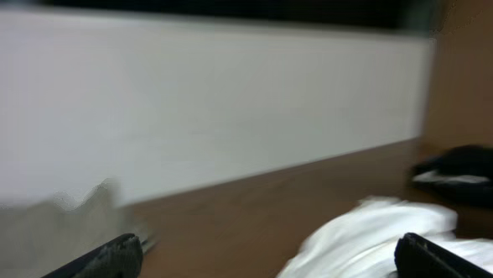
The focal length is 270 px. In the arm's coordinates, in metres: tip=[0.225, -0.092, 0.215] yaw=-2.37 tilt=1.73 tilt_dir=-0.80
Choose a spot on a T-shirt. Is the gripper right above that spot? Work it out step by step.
T-shirt: pixel (370, 252)
Spot straight below the gripper: below the picture
Gap right in the picture ≈ 0.118 m
Gap up in the picture ≈ 0.187 m
Picture right, in the arm's axes = (cos(yaw), sin(yaw)) = (cos(-2.37), sin(-2.37)) = (-0.717, -0.697)
Picture up, in the arm's axes = (-sin(yaw), cos(yaw)) = (0.697, -0.717)
Move = gap right · picture right + gap up · picture up = 0.118 · (-0.717, -0.697) + 0.187 · (0.697, -0.717) = (0.046, -0.216) m
New position = tip + move = (0.225, -0.092) + (0.046, -0.216) = (0.271, -0.308) m
Length of the move = √(0.046² + (-0.216)²) = 0.221 m
Lined up (within 0.02 m)? 0.221 ≥ 0.02, so no
